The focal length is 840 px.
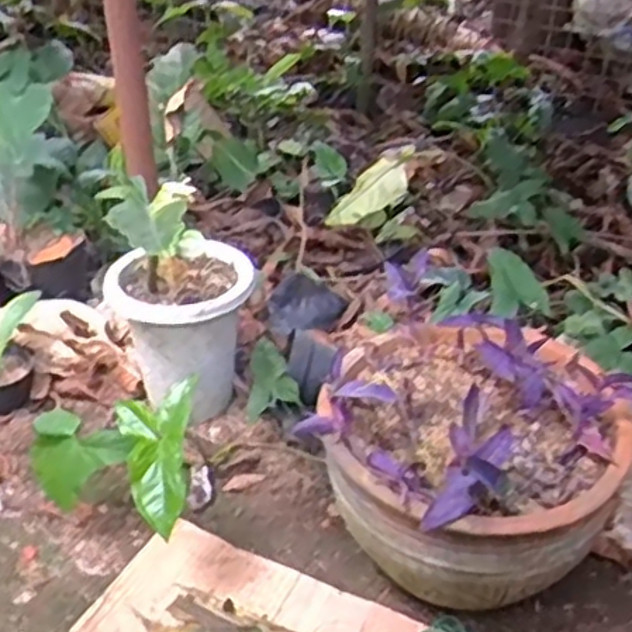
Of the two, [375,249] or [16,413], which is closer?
[16,413]

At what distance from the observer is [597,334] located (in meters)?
1.281

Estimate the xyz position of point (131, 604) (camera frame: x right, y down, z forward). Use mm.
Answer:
(-208, 325, 958)

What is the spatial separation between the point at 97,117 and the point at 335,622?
4.228 feet

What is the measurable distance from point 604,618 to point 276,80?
129.7cm

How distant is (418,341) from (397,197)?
72.5 cm

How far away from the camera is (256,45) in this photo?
264.5 centimetres

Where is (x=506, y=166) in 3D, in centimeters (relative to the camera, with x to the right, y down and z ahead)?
(40.4, -31.8, 177.8)

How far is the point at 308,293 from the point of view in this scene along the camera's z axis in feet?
4.593

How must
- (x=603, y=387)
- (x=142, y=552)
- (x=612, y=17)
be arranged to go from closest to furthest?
(x=603, y=387)
(x=142, y=552)
(x=612, y=17)

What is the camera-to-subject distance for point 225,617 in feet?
3.143

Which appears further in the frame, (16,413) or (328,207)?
(328,207)

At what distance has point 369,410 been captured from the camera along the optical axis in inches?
37.70

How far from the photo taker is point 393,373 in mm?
1006

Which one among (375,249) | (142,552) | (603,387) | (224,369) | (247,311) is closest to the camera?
(603,387)

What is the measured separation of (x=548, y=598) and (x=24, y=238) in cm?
95.5

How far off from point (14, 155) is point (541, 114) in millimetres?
1123

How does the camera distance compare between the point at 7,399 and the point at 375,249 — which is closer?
the point at 7,399

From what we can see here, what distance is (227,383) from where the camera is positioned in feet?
4.045

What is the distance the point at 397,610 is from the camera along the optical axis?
973 mm

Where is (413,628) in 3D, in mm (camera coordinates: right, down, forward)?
(109, 350, 949)

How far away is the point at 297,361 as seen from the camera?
119.4cm

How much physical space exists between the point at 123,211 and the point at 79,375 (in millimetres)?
509
